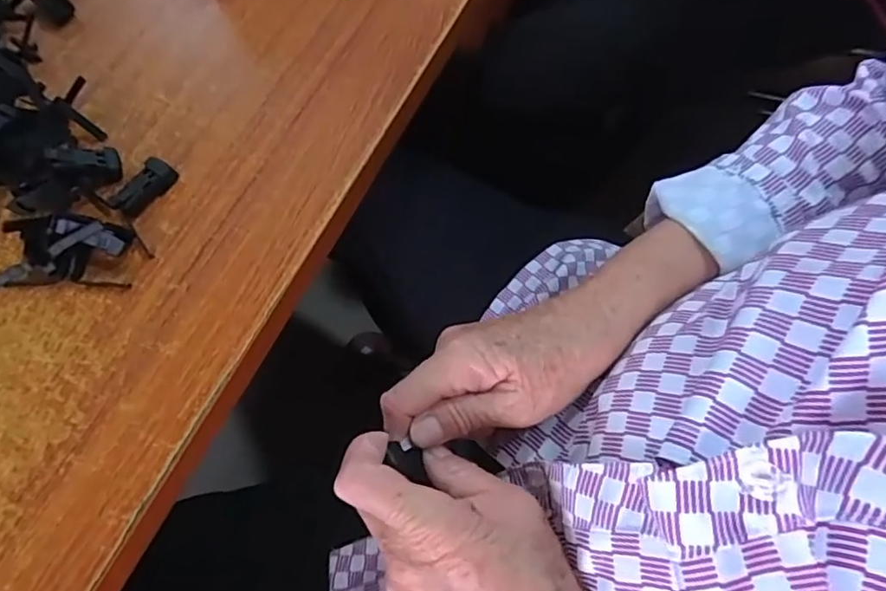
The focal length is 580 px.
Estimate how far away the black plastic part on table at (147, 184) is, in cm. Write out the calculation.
Edges: (169, 164), (120, 214)
Physical size ≈ 4.8 cm
Size in pixels = √((169 − 120)² + (214 − 164)²) = 70 px
Depth = focal length × physical size ÷ size in pixels = 580 × 4.8 ÷ 70 = 39.8 cm
